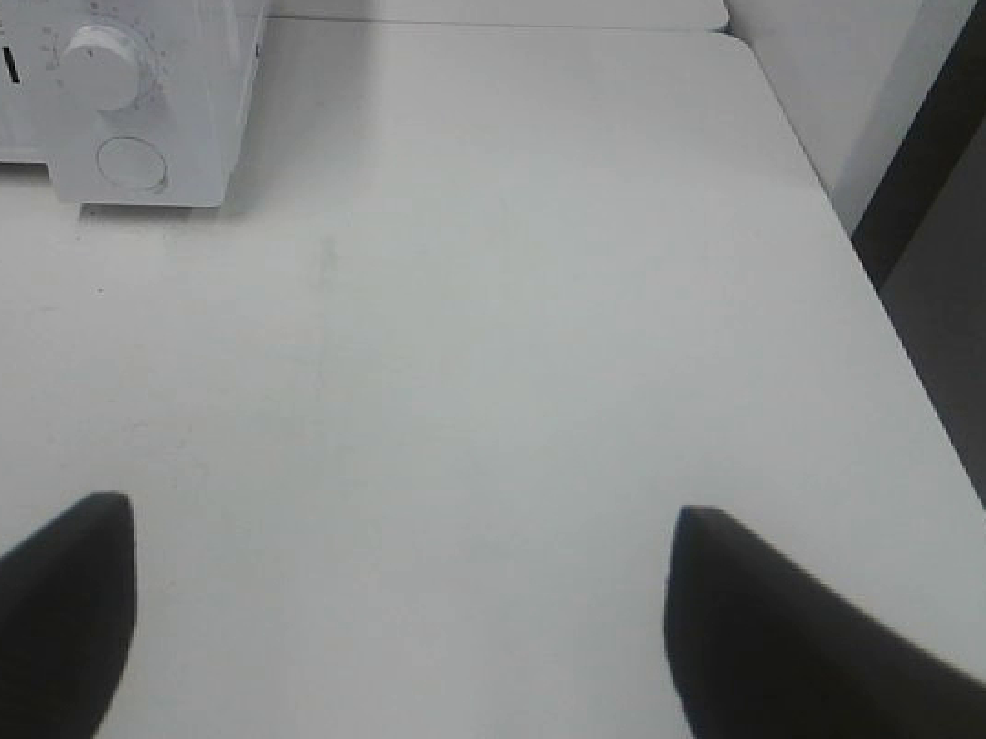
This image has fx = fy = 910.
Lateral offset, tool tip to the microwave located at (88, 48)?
That's 14.4 cm left.
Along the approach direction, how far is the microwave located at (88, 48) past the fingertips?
Approximately 34.4 cm.
